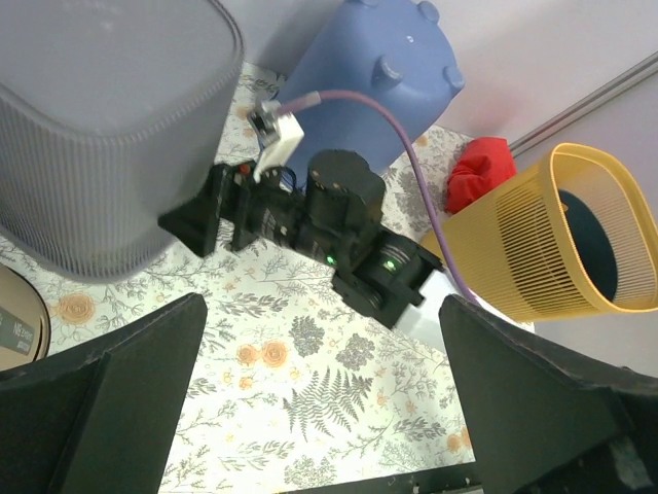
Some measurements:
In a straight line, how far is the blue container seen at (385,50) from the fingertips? 43.4 centimeters.
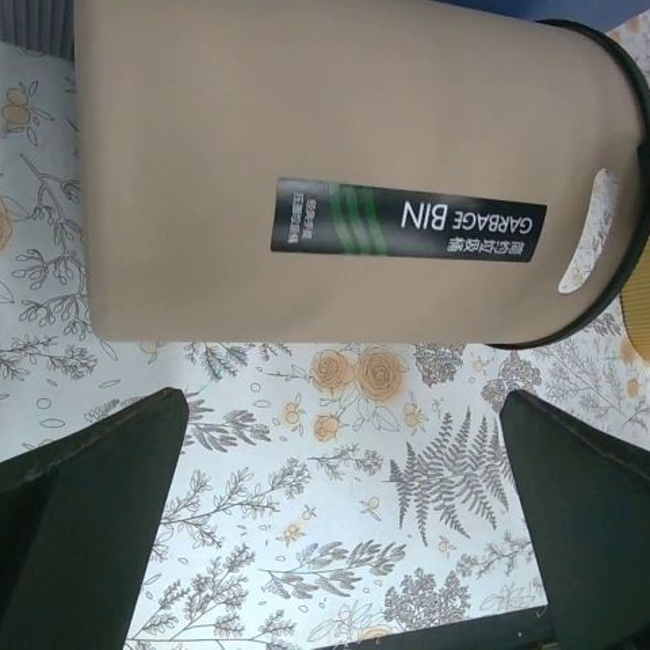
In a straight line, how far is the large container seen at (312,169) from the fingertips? 8.3 centimeters.
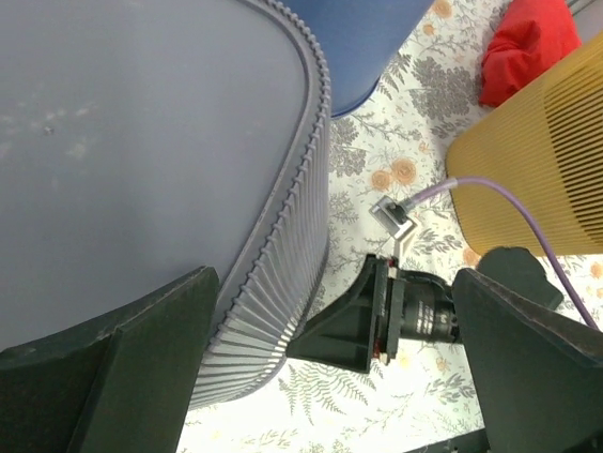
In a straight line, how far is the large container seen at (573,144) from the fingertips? 36.4 centimeters.
